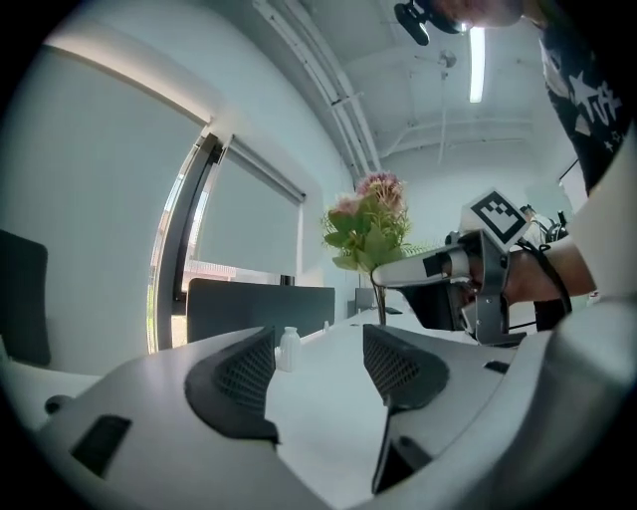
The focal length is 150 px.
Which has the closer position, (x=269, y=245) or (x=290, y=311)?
(x=290, y=311)

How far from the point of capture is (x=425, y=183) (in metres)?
1.960

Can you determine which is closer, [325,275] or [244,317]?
[244,317]

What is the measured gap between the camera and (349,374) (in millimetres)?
351

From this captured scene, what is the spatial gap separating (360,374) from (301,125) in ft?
4.984

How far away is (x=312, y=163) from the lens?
1039mm

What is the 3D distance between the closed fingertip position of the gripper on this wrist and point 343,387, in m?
0.322

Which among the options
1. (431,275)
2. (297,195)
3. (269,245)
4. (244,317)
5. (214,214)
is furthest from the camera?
(297,195)

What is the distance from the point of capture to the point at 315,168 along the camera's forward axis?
1068mm

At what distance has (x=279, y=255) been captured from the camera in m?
0.916

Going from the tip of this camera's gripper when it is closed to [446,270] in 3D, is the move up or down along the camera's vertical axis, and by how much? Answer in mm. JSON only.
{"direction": "up", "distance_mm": 38}

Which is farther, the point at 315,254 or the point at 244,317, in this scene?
the point at 315,254

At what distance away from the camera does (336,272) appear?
3.897 feet

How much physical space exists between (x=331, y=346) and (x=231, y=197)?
2.708ft

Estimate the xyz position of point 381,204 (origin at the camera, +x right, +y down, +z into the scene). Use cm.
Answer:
(7.8, -6.3, 17.5)

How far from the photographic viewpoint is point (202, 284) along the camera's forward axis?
31.3cm

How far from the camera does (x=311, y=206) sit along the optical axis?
1137mm

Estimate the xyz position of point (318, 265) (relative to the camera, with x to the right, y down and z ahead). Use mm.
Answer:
(1, 70, 1000)

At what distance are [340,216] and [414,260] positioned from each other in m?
0.102

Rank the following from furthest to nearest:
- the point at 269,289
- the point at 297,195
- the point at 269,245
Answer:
1. the point at 297,195
2. the point at 269,245
3. the point at 269,289

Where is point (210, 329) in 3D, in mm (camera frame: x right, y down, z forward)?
(-275, 189, 311)

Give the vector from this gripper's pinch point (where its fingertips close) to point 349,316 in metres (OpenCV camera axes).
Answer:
(0.289, 0.537, 1.261)

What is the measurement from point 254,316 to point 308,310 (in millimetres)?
294

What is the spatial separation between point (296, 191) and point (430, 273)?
113.4 cm

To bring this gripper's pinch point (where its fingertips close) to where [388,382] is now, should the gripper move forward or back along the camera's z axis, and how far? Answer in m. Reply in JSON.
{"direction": "back", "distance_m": 0.048}

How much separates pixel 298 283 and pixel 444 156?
3086mm

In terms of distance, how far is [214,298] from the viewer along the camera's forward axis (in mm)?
335
